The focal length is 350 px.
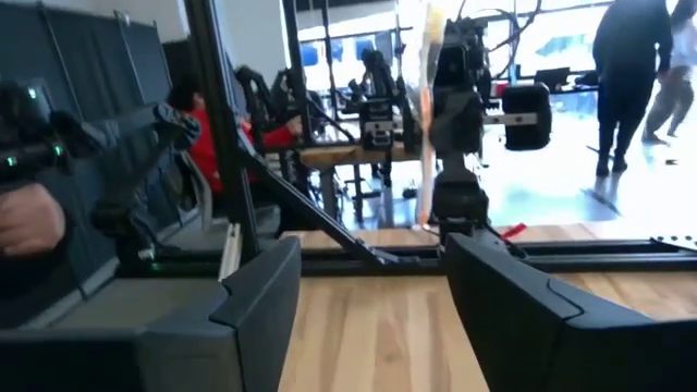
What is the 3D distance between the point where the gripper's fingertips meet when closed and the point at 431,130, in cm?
25.1

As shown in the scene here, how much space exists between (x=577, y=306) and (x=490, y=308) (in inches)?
0.80

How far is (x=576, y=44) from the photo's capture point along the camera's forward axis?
367.4 centimetres

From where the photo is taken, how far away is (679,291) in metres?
0.482

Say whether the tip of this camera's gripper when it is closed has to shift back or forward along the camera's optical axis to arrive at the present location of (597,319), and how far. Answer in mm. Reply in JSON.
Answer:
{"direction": "back", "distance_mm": 49}

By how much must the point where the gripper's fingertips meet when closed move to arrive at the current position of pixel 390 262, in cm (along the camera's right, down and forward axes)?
(6.2, 9.8, 48.2)

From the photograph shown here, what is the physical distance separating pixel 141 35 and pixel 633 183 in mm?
4265

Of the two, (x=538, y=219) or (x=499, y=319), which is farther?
(x=538, y=219)

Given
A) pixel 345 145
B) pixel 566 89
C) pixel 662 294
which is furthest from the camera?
pixel 566 89

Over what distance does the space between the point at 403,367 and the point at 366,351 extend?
0.052 metres

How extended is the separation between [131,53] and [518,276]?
11.627ft

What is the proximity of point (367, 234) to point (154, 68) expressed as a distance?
10.546 feet

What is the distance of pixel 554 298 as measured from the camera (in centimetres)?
6.7

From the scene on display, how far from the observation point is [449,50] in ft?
1.109

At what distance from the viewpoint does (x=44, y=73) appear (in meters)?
2.235

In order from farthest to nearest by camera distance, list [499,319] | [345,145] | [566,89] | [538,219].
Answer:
[566,89]
[538,219]
[345,145]
[499,319]

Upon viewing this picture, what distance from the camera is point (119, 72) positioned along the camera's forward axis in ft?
9.040

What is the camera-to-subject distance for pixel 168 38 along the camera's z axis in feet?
11.009

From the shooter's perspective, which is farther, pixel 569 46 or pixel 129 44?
pixel 569 46

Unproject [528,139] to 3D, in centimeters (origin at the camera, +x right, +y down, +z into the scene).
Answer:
(16.4, -4.7, 31.9)

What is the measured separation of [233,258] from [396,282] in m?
0.269

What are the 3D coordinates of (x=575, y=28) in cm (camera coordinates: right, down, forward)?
(236.6, -169.0, 363.1)

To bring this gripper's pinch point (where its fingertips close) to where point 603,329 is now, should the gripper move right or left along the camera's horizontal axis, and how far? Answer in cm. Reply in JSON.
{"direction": "right", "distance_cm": 2.9}

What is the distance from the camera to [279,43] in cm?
341.4

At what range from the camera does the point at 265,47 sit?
135.89 inches

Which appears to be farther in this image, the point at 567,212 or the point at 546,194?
the point at 546,194

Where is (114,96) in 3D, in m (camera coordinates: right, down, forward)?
(-1.777, -0.737, 2.702)
